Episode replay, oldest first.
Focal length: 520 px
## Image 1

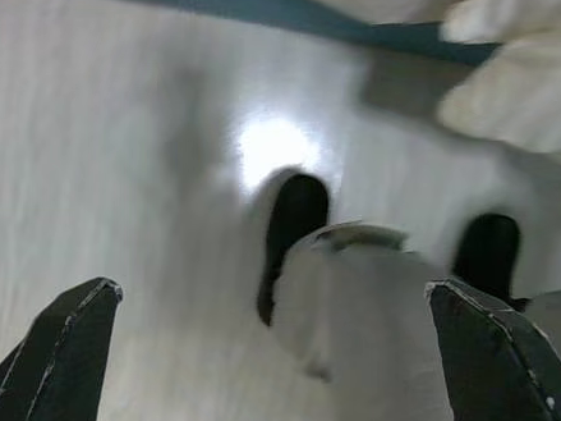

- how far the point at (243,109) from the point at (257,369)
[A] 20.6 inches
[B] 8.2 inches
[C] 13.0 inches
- [C]
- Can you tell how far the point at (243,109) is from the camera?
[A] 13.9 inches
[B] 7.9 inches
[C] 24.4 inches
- [C]
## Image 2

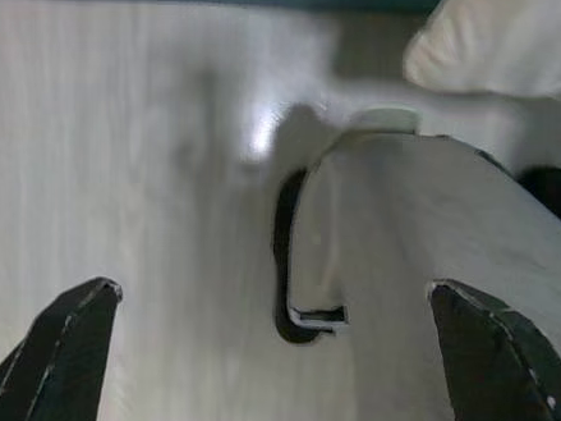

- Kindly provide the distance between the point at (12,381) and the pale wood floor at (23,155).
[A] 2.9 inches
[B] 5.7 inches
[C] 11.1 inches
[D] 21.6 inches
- [D]
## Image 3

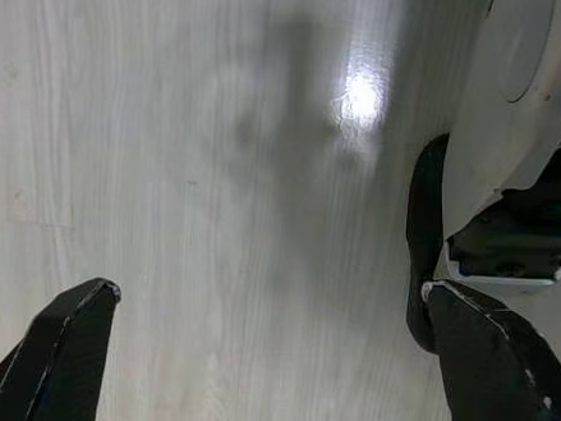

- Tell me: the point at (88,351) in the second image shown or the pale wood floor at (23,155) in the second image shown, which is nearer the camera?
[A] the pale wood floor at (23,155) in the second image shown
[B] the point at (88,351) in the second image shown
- [B]
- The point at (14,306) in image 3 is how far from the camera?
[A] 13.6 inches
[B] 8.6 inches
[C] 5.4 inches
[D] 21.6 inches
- [D]
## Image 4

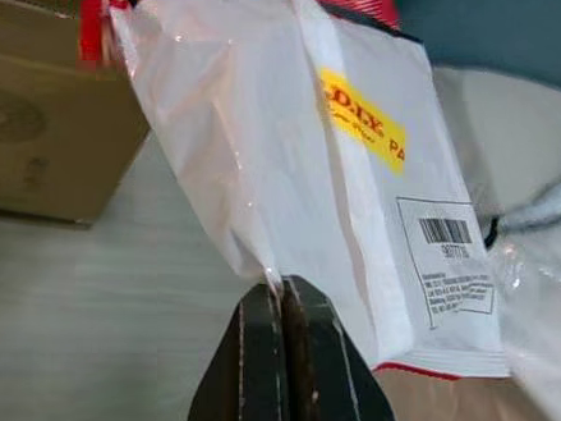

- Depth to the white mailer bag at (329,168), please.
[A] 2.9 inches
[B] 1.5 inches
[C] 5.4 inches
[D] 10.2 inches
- [C]
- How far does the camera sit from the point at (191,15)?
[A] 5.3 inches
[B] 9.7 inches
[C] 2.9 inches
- [A]
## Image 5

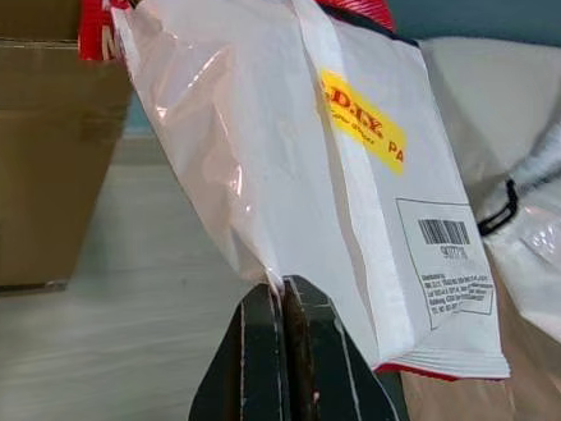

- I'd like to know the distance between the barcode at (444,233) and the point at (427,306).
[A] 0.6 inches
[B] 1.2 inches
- [B]
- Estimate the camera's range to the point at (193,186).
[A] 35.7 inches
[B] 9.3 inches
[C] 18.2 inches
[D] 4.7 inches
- [D]
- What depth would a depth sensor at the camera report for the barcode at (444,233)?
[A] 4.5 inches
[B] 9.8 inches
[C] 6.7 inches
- [C]
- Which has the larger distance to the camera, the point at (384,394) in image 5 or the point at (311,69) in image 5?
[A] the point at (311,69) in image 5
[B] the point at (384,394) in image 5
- [A]
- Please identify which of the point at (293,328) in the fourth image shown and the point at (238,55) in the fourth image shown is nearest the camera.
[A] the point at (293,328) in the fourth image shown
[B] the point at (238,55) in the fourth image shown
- [A]
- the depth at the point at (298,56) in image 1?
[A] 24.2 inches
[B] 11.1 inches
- [A]
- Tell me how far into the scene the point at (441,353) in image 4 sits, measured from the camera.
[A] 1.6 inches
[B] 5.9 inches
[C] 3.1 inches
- [B]
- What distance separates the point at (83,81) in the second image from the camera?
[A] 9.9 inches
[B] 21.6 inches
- [B]
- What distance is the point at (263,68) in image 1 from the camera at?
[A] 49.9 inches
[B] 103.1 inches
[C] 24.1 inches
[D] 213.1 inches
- [C]
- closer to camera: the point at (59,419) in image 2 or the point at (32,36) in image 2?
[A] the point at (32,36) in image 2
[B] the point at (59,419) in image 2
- [B]
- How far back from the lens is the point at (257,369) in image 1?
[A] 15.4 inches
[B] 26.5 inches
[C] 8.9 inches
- [B]
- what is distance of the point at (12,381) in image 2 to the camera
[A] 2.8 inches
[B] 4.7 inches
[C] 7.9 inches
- [A]
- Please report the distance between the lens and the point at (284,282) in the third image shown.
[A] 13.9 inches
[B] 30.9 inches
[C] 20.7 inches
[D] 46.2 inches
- [C]
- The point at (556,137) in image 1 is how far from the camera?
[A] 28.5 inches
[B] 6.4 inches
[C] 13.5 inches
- [C]
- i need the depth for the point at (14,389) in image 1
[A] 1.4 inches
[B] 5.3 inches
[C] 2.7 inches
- [C]
